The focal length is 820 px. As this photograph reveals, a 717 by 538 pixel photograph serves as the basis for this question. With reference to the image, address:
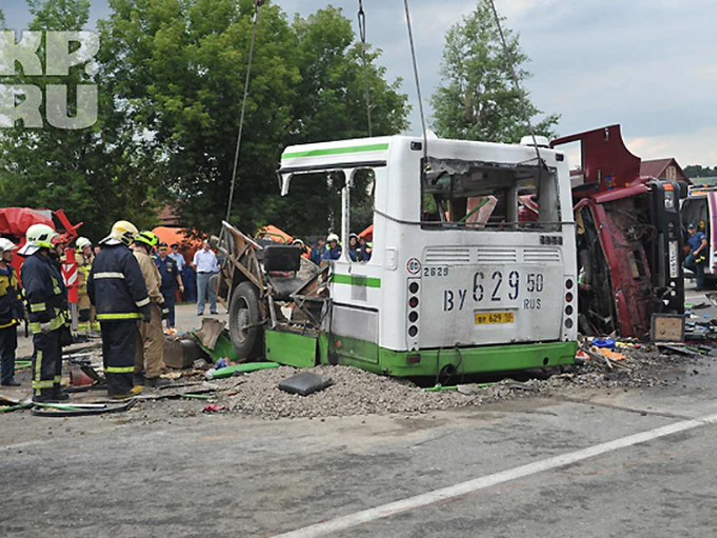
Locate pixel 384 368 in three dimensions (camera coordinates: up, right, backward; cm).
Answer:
(-96, 25, -793)

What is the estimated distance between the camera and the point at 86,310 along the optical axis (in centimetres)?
1483

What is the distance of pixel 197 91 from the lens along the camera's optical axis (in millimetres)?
25888

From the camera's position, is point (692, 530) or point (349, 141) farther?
point (349, 141)

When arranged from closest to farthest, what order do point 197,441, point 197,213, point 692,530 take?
point 692,530 < point 197,441 < point 197,213

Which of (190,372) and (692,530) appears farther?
(190,372)

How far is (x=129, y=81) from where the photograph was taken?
89.9ft

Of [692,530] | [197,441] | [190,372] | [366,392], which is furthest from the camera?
[190,372]

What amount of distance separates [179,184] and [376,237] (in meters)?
21.2

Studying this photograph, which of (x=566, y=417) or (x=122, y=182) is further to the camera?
(x=122, y=182)

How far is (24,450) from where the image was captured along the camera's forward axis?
6.39m

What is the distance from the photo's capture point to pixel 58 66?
26713mm

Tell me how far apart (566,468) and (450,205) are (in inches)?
179

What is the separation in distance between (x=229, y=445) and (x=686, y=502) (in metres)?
3.30

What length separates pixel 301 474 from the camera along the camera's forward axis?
545 cm

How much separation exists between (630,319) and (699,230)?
11801 mm

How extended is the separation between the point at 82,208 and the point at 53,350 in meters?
19.1

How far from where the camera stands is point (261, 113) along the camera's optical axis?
26.7 m

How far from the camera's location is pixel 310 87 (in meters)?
31.3

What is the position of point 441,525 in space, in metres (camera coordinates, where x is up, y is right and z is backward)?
(-1.38, 0.45, -4.39)

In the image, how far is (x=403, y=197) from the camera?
25.6 feet

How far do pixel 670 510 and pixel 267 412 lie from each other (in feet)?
12.8

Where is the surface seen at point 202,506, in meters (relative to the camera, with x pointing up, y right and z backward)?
(-1.40, -0.91, -4.81)
